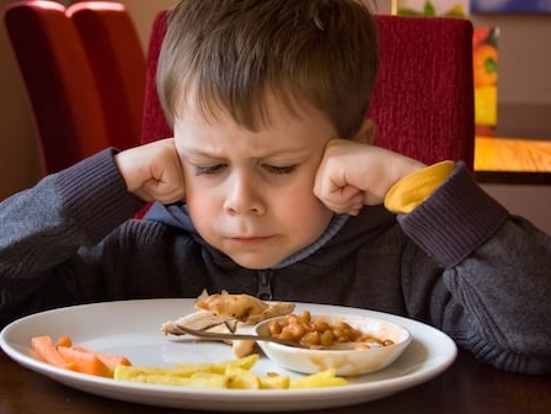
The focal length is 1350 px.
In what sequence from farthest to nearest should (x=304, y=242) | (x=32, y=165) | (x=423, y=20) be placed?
1. (x=32, y=165)
2. (x=423, y=20)
3. (x=304, y=242)

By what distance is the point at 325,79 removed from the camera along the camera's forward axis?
134 centimetres

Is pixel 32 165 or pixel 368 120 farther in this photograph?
pixel 32 165

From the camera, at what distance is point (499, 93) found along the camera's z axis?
14.7ft

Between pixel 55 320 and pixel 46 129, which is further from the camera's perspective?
pixel 46 129

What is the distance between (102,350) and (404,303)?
44 centimetres

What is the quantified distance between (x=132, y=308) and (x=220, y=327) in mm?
121

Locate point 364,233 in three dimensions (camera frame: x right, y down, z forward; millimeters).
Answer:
(95, 28, 1436)

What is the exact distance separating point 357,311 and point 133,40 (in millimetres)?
2469

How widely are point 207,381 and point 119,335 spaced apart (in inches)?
9.1

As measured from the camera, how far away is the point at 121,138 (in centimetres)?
316

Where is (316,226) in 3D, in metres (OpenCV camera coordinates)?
(0.04, 0.02, 1.35)

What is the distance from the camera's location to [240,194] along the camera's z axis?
124cm

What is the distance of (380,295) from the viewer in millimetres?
1441

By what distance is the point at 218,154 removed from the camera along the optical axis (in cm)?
127

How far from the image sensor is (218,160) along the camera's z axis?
1276 mm

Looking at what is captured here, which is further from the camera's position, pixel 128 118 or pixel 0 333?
pixel 128 118

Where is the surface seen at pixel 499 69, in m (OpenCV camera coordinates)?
(0.75, -0.46, 4.47)

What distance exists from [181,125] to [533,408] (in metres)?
0.50

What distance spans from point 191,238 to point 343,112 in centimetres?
23

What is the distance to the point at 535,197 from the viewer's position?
4.53 metres

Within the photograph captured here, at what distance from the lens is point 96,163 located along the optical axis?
1338 millimetres

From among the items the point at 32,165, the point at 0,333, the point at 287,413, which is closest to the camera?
the point at 287,413
